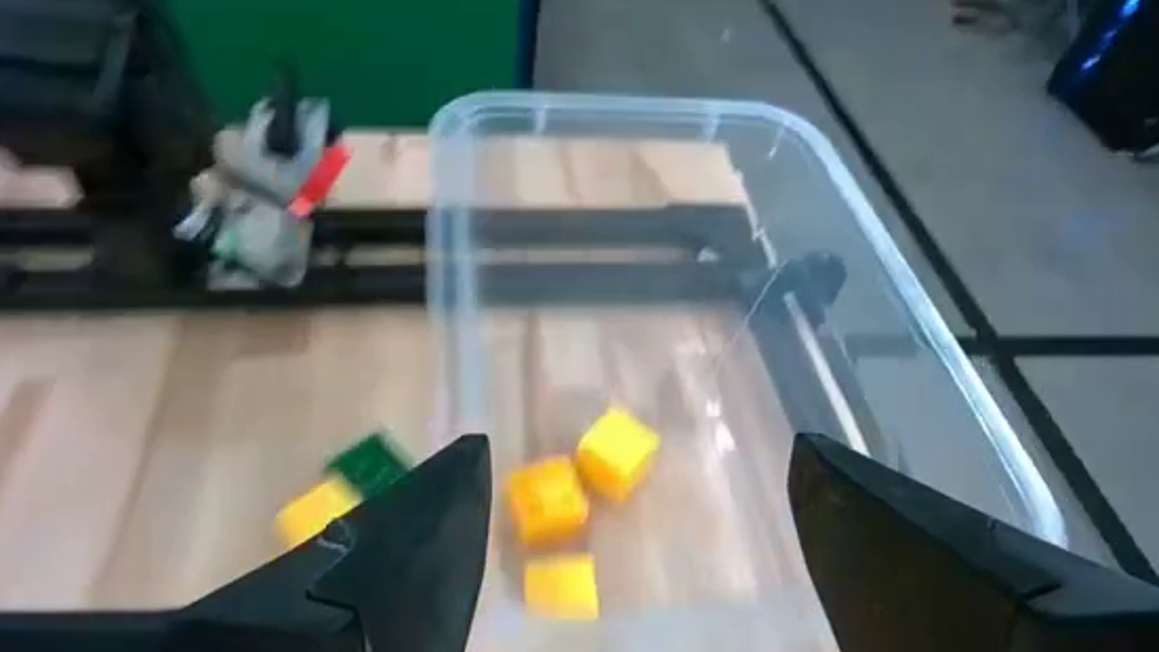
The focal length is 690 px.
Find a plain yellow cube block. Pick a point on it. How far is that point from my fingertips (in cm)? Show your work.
Where the fingertips would meet: pixel (658, 471), depth ~ 10.9 cm
Plain yellow cube block: pixel (550, 507), depth ~ 32.3 cm
Ahead = object depth - fingertip depth = 32.3 - 10.9 = 21.4 cm
Right of the fingertips ~ -3.0 cm
Down from the fingertips ~ 5.4 cm
Straight-line distance = sqrt(ahead**2 + right**2 + down**2) = sqrt(21.4**2 + (-3.0)**2 + 5.4**2) = 22.3 cm
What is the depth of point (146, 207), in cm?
35.1
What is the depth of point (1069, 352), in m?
1.768
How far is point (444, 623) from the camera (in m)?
0.079
